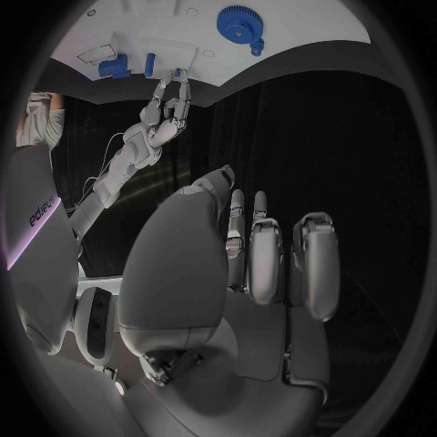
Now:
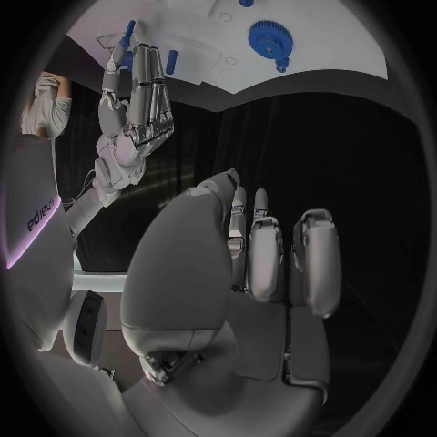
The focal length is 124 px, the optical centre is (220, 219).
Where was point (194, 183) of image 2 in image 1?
[190, 181]
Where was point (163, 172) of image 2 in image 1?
[159, 172]
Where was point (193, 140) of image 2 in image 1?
[187, 138]
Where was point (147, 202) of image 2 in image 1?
[145, 204]
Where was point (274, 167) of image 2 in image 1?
[267, 156]
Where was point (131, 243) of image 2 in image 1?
[132, 246]
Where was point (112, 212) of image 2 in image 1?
[112, 217]
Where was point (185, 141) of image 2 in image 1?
[179, 140]
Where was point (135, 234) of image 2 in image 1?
[135, 236]
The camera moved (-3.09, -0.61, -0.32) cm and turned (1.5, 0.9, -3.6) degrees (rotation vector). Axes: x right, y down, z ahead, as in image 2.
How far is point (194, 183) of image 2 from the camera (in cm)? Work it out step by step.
Match in image 1: (190, 181)
Lens distortion: too large to triangulate
Estimated depth ~ 117.1 cm
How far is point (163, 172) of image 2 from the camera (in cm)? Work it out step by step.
Match in image 1: (159, 172)
Lens distortion: too large to triangulate
Estimated depth ~ 100.2 cm
